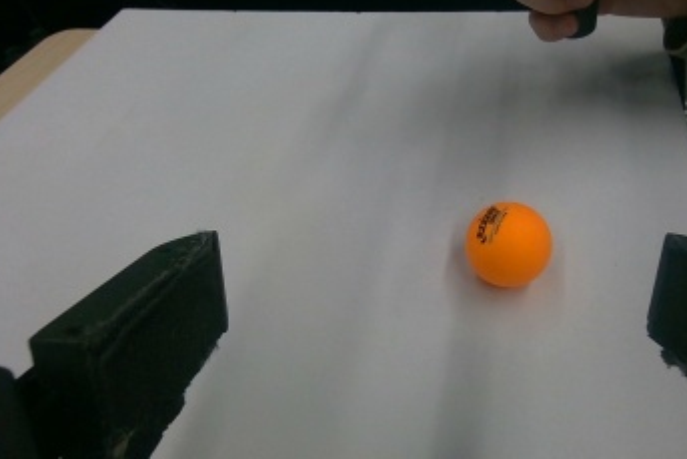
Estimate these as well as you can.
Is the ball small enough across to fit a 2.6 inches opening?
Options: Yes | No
Yes

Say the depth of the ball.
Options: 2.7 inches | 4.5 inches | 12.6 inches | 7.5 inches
7.5 inches

